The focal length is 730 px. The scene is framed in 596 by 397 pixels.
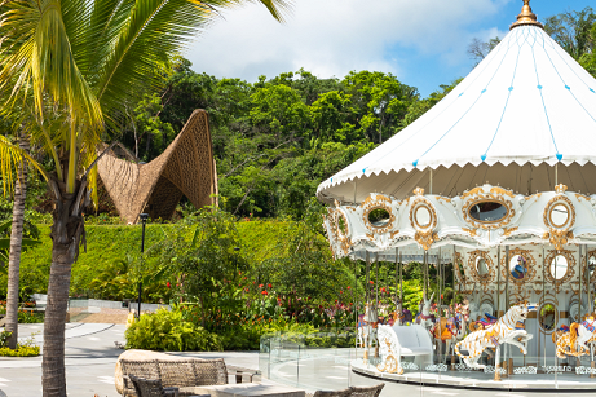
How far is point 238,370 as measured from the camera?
1181 cm

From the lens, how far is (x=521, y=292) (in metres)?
16.5

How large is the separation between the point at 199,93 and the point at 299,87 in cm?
1018

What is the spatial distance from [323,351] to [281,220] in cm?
1964

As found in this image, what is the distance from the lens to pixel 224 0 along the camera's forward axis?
7880 mm

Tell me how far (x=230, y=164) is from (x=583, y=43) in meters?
24.9

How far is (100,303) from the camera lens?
31560 mm

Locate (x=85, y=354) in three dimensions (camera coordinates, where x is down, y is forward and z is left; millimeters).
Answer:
(3752, 18584, 5067)

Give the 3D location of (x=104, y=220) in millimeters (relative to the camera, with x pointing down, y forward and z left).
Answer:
(1177, 42391, 10718)

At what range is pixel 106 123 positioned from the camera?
865cm

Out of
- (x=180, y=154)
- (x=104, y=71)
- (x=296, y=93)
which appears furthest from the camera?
(x=296, y=93)

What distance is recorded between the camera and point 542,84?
1572cm

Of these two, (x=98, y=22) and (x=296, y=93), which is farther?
(x=296, y=93)

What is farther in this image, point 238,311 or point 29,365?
point 238,311

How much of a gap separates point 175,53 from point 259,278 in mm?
15876

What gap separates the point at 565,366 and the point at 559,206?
359 centimetres

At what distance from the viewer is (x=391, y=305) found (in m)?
23.5

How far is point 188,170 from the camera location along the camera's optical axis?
4005 cm

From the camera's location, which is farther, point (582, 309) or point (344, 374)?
point (582, 309)

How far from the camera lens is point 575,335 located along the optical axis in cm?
1349

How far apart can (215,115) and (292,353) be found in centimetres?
4225

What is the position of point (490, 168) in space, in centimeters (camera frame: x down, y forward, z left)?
(-77, 1883, -506)

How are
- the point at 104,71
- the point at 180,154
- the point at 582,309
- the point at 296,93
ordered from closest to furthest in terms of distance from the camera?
the point at 104,71 → the point at 582,309 → the point at 180,154 → the point at 296,93
